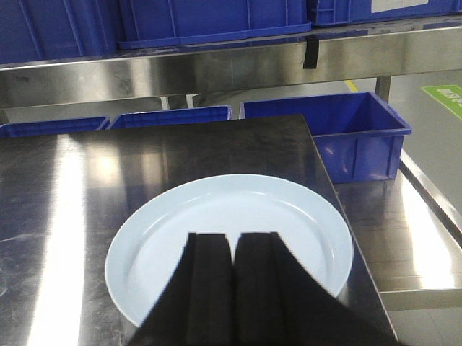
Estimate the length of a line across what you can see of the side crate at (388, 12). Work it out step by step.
Physical span ≈ 25.2 cm
Edges: (308, 12), (450, 12)
Span in the image = 450 − 308 = 142 px
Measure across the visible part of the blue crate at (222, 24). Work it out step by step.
Physical span ≈ 32.9 cm
Edges: (124, 24), (310, 24)
Span in the image = 310 − 124 = 186 px
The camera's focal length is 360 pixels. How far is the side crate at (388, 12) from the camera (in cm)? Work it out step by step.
Depth = focal length × physical span / span in the image = 360 × 25.2 / 142 = 63.9 cm
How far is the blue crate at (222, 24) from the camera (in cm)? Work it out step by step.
Depth = focal length × physical span / span in the image = 360 × 32.9 / 186 = 63.7 cm
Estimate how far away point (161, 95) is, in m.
0.529
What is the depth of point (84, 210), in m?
0.365
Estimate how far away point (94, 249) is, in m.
0.306
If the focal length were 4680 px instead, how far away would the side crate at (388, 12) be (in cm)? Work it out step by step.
Depth = focal length × physical span / span in the image = 4680 × 25.2 / 142 = 830.5 cm
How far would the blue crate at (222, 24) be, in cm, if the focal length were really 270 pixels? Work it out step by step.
Depth = focal length × physical span / span in the image = 270 × 32.9 / 186 = 47.8 cm
